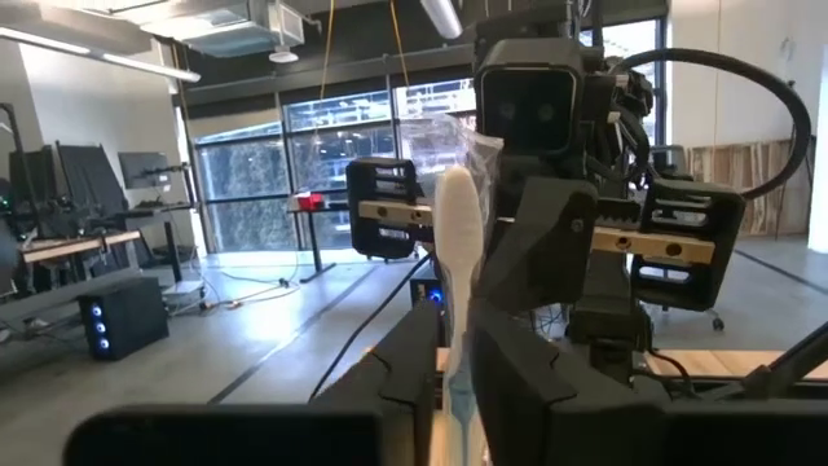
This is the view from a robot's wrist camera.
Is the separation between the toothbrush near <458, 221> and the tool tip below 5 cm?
yep
